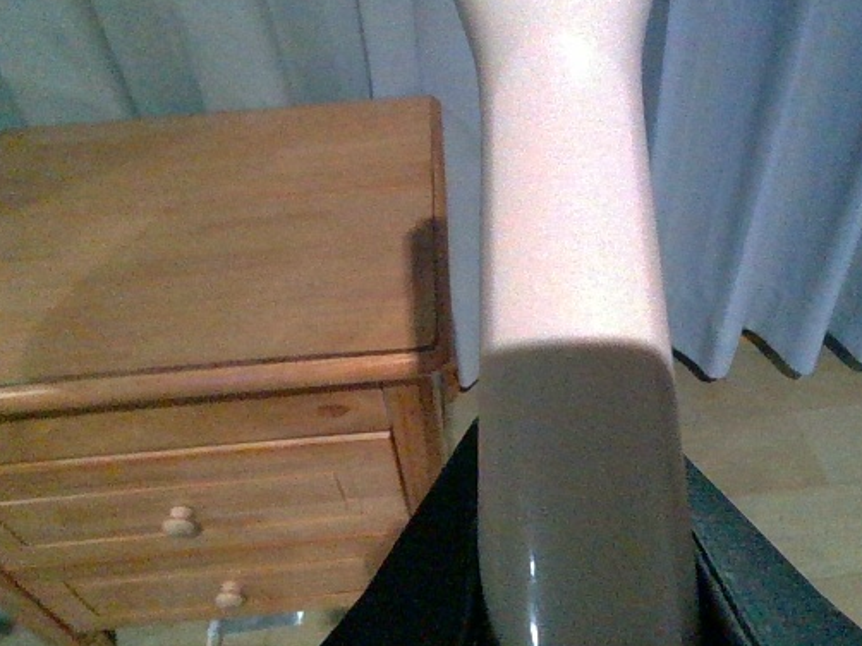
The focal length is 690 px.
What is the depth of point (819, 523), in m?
0.949
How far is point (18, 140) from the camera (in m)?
0.720
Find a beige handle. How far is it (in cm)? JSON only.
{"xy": [181, 526], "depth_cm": 57.3}
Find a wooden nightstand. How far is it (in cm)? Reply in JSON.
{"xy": [203, 342], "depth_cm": 47.3}
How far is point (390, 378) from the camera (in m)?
0.489
